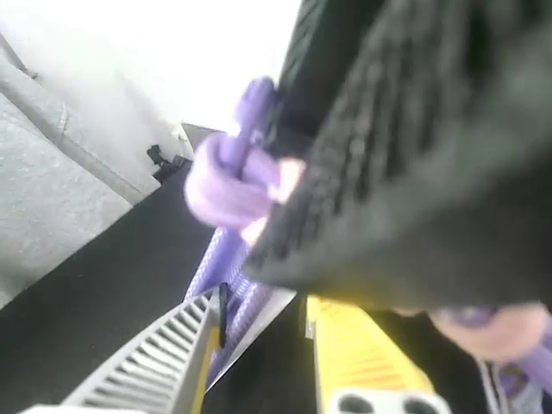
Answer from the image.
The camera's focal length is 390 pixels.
Prompt: what is distance of the spot at x=388, y=383 to the camera
Response: Roughly 3.2 inches

Prompt: Give the depth of the spot at x=203, y=315 relative to the camera.
Response: Roughly 3.8 inches

Prompt: What is the depth separation between the spot at x=120, y=375 and the spot at x=211, y=300, the farther of the two?
Response: Roughly 1.3 inches

Prompt: Figure out whether the spot at x=379, y=348 or the spot at x=106, y=381 is nearer the camera.
Response: The spot at x=106, y=381

Prompt: The spot at x=385, y=380 is how far from the spot at x=211, y=300?
Response: Roughly 1.8 inches

Prompt: How far away does the spot at x=385, y=380 sit from the point where this was shot?
Response: Roughly 3.2 inches

